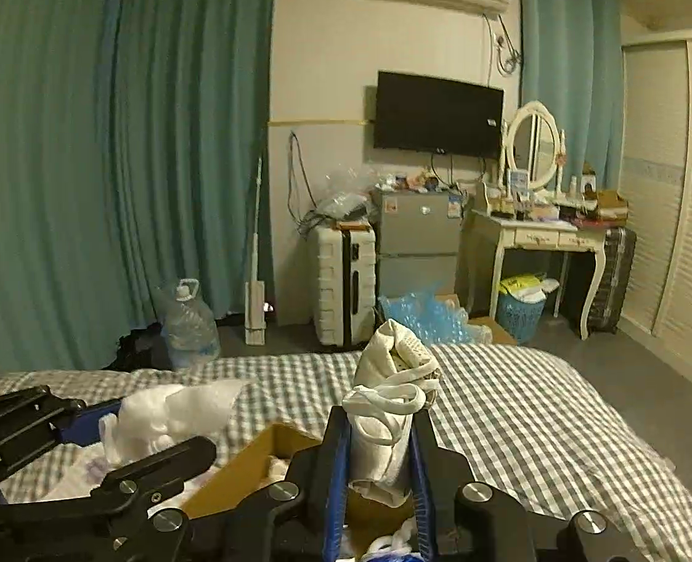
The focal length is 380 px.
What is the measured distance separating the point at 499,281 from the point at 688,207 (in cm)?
128.2

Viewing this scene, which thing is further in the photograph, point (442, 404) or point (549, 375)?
point (549, 375)

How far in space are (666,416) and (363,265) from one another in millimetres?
1641

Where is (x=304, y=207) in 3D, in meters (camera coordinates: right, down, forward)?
(-0.225, -0.399, 2.027)

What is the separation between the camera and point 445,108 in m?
1.868

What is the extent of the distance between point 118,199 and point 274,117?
0.971m

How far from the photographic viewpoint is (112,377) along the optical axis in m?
0.538

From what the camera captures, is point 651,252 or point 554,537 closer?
point 554,537

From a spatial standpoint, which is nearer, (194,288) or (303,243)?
(194,288)

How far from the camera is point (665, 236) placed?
5.521 feet

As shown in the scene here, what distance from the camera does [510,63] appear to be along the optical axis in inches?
73.21

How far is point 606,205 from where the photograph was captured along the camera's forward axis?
70.83 inches

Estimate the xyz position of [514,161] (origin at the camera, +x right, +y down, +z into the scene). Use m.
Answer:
(0.961, -0.723, 1.993)

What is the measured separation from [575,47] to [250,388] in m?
2.601

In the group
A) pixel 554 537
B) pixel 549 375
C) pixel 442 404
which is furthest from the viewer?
pixel 549 375

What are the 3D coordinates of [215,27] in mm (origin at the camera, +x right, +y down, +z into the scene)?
(-738, -1410, 1669)

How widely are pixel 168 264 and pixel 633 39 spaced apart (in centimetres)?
332.1

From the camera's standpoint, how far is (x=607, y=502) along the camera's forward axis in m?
0.293

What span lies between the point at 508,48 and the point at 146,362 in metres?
2.644

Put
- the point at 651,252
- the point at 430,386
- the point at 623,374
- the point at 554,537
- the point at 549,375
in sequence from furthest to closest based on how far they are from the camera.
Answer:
the point at 651,252 > the point at 623,374 > the point at 549,375 > the point at 430,386 > the point at 554,537

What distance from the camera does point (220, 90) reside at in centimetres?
182.0

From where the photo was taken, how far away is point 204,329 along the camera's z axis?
157.8cm

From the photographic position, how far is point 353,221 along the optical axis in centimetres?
172.4
